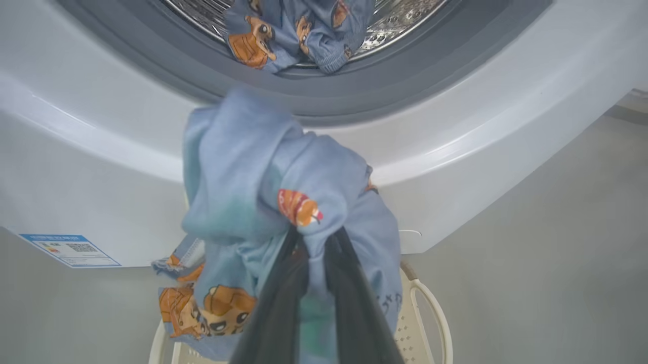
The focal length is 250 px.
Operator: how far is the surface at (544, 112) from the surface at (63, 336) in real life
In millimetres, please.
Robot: It's about 584 mm.
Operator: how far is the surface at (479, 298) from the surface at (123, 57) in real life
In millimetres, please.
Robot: It's about 580 mm.
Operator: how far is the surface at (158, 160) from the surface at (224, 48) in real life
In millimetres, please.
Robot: It's about 104 mm.
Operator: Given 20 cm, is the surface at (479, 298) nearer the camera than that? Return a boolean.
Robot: false
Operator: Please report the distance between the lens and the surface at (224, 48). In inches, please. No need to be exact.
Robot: I'd estimate 8 in.
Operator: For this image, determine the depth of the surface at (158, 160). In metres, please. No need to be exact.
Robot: Somewhere near 0.19 m.
